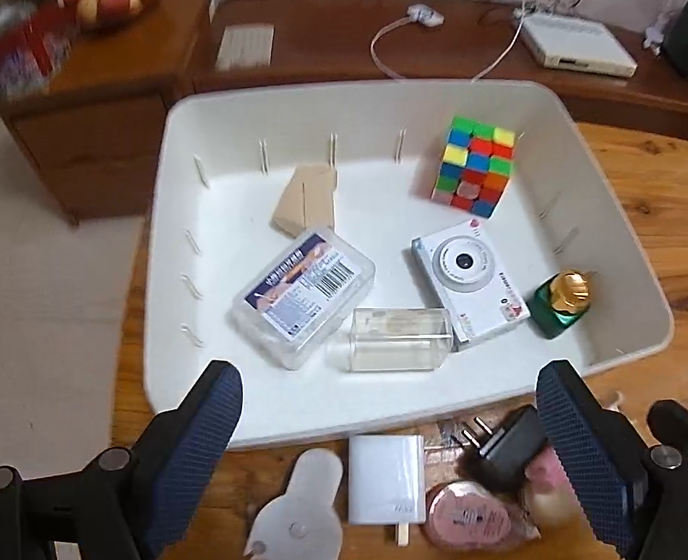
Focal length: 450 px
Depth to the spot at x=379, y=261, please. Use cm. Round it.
I'd say 34 centimetres.
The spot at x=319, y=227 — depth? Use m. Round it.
About 0.31 metres from the camera.
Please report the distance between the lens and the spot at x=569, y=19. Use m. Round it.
The spot at x=569, y=19 sits about 1.02 metres away.
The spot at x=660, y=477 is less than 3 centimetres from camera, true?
No
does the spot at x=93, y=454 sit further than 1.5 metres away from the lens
No
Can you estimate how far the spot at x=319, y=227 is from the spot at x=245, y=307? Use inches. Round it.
Best guess: 3 inches.
